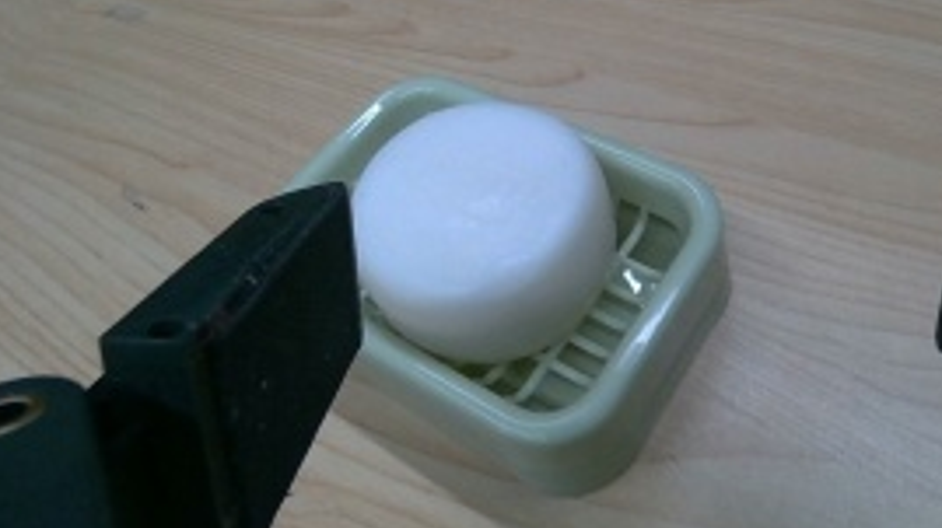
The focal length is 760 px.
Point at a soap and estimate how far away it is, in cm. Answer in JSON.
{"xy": [481, 232], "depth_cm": 17.7}
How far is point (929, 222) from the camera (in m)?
0.221
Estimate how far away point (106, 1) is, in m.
0.362
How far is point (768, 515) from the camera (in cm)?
18.0
